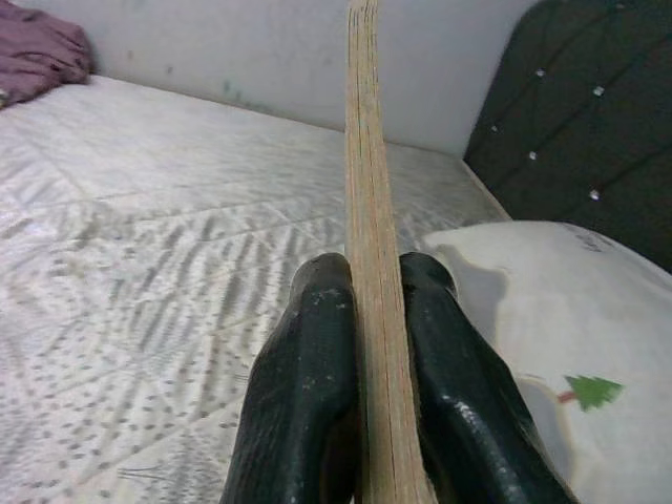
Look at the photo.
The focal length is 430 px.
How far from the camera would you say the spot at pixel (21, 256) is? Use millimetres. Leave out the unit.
564
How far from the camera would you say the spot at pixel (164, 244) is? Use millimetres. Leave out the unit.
659
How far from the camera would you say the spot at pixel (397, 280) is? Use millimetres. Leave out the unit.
76
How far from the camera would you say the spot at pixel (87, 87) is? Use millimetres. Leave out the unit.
1189
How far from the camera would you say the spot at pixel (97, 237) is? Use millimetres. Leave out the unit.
634
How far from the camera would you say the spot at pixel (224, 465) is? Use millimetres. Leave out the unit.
392
